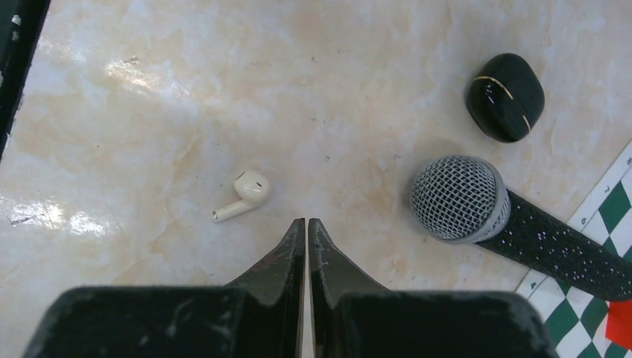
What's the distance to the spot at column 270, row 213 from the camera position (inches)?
6.8 in
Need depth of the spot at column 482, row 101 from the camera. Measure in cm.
19.7 cm
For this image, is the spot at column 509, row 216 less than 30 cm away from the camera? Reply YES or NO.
YES
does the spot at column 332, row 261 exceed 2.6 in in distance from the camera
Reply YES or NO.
YES
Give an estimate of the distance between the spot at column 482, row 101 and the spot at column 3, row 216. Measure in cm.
24.7 cm
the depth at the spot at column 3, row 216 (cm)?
13.0 cm
